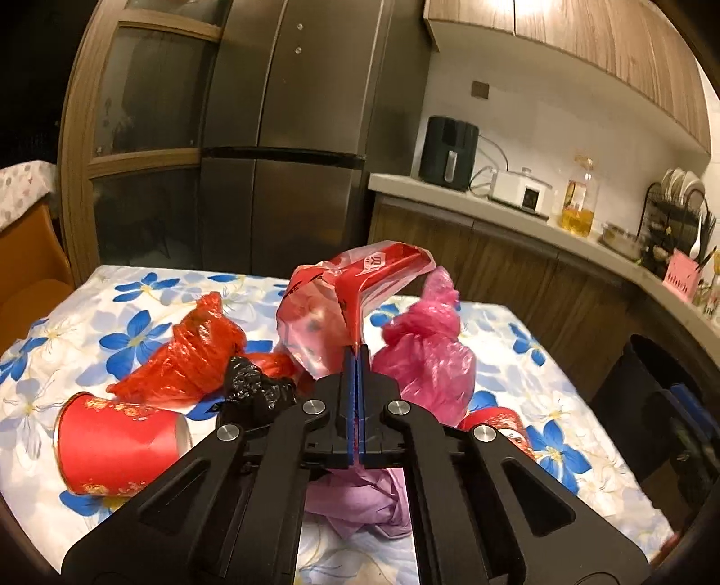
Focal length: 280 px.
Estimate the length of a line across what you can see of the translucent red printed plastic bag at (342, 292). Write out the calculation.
Actual size ≈ 8.5 cm
Edge pixels: (289, 351), (389, 241)
Size in the image = sqrt((389 - 289)^2 + (351 - 241)^2) = 149 px
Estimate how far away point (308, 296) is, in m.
0.15
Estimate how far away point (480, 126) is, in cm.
105.9
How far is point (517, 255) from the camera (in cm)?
72.9
